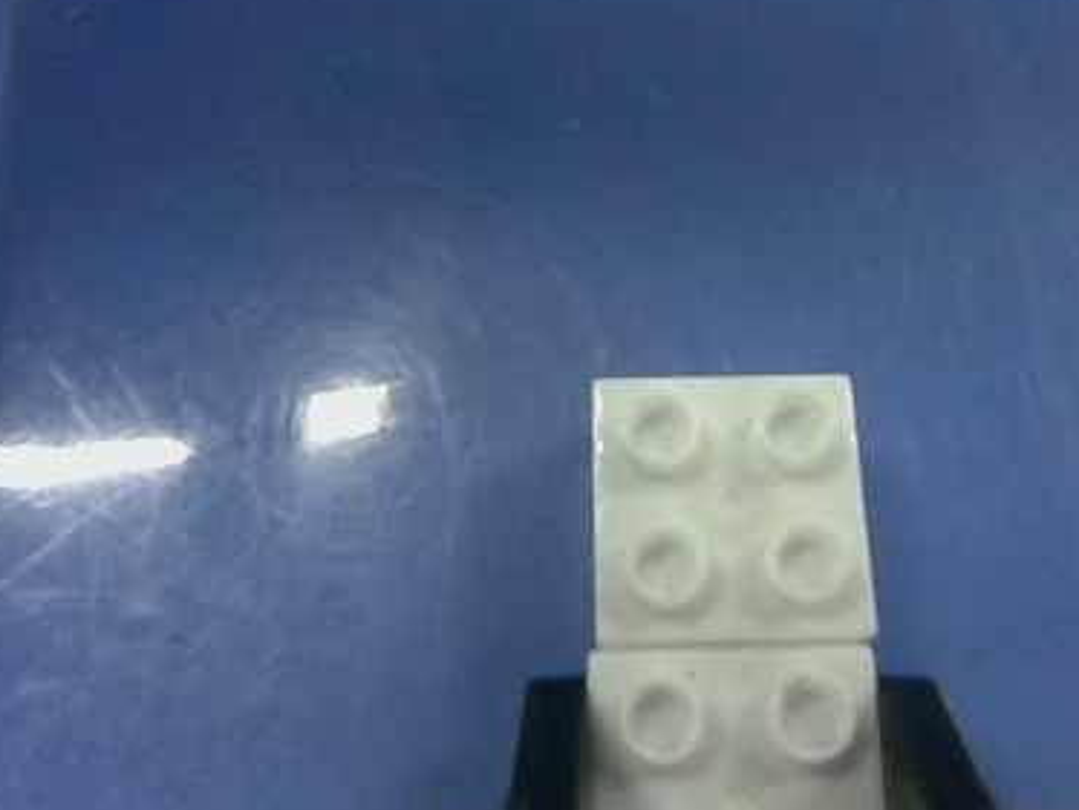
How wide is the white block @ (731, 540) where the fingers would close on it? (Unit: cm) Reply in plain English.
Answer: Looks like 3 cm.
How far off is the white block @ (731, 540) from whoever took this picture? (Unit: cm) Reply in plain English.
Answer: About 16 cm from the camera.
